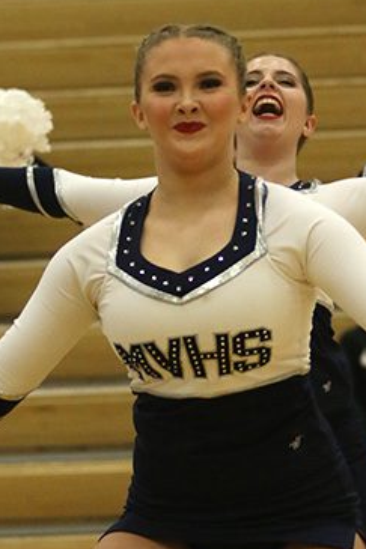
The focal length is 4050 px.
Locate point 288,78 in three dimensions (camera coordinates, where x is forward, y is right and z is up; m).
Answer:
(8.93, 0.23, 0.43)

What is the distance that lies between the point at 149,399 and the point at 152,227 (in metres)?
0.31

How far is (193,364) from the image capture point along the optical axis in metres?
6.78

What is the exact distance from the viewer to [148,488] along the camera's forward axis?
23.0 feet

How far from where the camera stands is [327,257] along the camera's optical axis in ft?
22.4

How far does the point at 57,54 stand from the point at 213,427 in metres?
11.7

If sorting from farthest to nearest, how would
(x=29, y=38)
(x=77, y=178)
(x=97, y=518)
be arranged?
(x=29, y=38), (x=97, y=518), (x=77, y=178)

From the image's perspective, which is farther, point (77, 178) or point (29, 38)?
point (29, 38)

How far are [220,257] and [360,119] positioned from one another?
433 inches

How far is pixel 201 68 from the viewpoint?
6956 millimetres

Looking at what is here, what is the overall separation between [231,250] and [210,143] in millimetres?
204

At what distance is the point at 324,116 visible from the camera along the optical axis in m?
17.8

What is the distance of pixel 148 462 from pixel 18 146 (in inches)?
90.5

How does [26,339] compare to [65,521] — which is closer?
[26,339]

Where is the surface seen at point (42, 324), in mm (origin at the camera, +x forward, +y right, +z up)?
(7093, -245, -87)

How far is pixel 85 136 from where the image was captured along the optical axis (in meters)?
18.0

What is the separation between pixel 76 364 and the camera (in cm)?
1614

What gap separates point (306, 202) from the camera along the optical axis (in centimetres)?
699

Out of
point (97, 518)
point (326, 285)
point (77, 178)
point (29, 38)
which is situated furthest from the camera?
point (29, 38)

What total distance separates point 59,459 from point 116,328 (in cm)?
863

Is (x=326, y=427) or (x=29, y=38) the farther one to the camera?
(x=29, y=38)

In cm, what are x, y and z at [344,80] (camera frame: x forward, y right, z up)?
(1799, 72, 86)

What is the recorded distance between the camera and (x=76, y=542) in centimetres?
1428
